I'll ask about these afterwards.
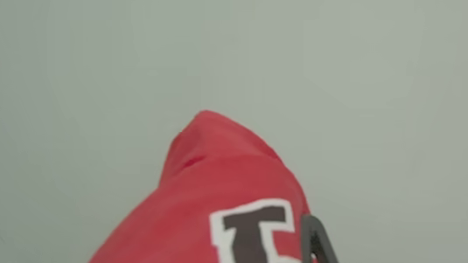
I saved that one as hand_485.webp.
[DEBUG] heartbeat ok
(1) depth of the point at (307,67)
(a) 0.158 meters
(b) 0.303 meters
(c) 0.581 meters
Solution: (c)
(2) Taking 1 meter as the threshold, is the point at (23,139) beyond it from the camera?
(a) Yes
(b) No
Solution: (b)
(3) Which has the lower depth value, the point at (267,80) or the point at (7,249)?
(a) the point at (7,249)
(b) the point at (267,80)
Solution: (b)
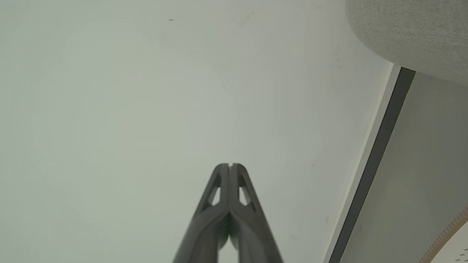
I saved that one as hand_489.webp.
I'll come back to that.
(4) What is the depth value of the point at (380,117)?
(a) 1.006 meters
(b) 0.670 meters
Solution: (b)
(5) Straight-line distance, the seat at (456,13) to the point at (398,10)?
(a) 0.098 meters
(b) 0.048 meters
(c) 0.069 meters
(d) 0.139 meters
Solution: (c)
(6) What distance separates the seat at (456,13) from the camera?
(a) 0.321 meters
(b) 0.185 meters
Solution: (b)
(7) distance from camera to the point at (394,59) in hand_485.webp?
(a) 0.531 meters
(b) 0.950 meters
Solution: (a)
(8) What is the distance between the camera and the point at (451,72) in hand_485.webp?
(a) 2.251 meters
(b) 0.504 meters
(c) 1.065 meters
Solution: (b)
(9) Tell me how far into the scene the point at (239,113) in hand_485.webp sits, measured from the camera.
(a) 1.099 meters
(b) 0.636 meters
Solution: (b)
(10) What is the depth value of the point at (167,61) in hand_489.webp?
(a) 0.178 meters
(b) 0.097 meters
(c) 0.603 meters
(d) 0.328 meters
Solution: (c)
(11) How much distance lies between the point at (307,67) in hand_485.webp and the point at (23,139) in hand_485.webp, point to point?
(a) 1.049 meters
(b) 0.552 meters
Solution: (b)
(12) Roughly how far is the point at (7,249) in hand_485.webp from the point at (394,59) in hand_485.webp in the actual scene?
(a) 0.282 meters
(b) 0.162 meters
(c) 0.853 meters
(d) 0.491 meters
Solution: (c)
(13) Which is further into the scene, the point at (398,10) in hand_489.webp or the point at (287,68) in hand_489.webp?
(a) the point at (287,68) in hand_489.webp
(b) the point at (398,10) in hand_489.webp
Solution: (a)
